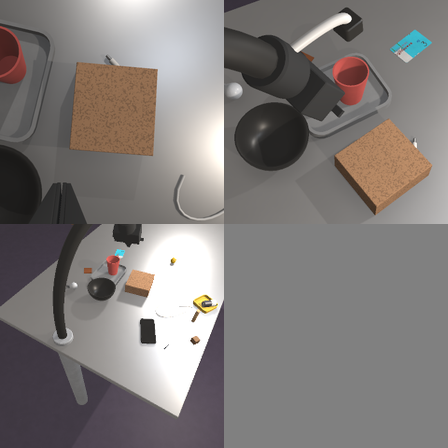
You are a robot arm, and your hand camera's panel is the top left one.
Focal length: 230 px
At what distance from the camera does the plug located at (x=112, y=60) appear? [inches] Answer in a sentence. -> In this image, the depth of the plug located at (x=112, y=60) is roughly 15.7 in.
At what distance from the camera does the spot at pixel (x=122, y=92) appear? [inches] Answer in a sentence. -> In this image, the depth of the spot at pixel (x=122, y=92) is roughly 14.0 in.
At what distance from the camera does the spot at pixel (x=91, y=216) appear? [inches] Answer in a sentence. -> In this image, the depth of the spot at pixel (x=91, y=216) is roughly 15.0 in.
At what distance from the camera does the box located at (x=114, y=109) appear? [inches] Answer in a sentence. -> In this image, the depth of the box located at (x=114, y=109) is roughly 13.8 in.
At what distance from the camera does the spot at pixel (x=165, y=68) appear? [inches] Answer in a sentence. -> In this image, the depth of the spot at pixel (x=165, y=68) is roughly 16.7 in.
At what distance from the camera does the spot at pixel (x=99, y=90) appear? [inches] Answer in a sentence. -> In this image, the depth of the spot at pixel (x=99, y=90) is roughly 13.8 in.
